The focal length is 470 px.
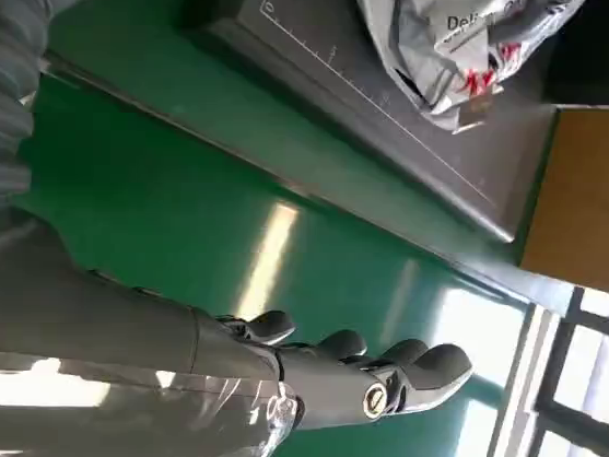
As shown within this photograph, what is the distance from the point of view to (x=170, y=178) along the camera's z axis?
0.937 feet

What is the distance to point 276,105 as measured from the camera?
29.5cm

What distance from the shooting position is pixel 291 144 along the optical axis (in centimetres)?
31.0

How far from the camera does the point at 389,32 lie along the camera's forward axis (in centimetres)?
27.5

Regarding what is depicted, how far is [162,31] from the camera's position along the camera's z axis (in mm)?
243

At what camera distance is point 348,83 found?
0.925ft

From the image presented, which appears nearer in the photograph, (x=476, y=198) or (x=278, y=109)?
(x=278, y=109)

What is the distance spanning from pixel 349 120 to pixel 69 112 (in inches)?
6.06

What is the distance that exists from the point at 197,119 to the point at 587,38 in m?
0.394

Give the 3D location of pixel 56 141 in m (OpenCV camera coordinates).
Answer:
(-0.122, -0.043, 0.243)

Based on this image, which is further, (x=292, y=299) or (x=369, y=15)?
(x=292, y=299)

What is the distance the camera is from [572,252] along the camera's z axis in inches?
21.13

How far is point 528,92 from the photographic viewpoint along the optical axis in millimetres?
432

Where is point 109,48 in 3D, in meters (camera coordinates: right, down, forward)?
(-0.091, -0.085, 0.230)

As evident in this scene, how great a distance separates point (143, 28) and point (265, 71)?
6.3 cm

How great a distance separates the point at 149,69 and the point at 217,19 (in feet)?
0.141

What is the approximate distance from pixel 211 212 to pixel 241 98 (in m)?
0.075

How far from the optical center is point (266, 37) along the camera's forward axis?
24.0 centimetres

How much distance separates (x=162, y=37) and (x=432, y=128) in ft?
0.644

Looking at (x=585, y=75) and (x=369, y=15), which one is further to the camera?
(x=585, y=75)

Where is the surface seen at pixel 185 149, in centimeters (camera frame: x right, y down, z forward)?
(-7.0, -4.7, 28.7)
